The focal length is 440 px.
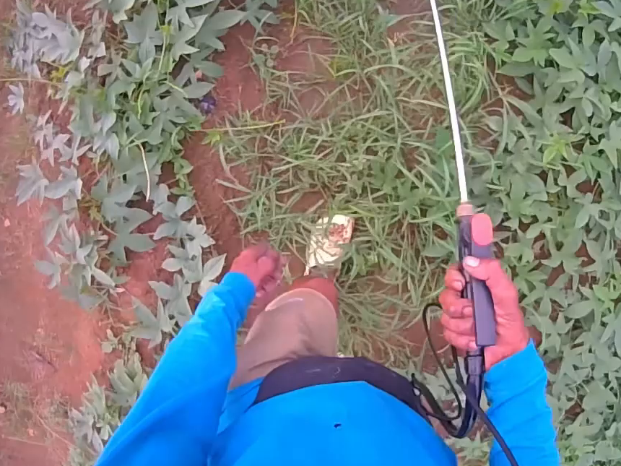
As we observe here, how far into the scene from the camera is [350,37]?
1.17m

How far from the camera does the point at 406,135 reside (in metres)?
1.14

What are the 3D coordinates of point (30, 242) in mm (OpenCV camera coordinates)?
(-1017, 36, 1376)

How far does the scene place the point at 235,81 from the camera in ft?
3.94

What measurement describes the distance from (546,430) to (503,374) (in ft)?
0.29

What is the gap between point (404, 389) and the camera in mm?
569

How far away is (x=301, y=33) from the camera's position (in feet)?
3.99

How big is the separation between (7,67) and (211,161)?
92.8 cm

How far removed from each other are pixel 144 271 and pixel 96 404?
16.65 inches

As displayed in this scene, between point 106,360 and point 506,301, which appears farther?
point 106,360

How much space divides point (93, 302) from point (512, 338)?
119.4 centimetres

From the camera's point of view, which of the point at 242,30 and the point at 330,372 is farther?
the point at 242,30

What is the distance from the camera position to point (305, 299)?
782 mm

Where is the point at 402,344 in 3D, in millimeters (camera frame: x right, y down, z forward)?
(258, 316, 1215)

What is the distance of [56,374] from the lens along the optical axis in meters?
1.45

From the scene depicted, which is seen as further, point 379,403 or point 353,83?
point 353,83

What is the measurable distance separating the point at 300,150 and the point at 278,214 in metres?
0.18

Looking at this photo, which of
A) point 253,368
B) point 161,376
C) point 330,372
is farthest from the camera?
point 253,368

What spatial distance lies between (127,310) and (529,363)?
1.13 m

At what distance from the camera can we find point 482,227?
42.3cm

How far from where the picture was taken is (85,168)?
1.26 m

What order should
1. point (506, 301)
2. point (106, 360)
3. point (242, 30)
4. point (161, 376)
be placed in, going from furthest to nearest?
point (106, 360), point (242, 30), point (161, 376), point (506, 301)

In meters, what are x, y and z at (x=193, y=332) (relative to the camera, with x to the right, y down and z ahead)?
(-0.147, 0.123, 0.529)
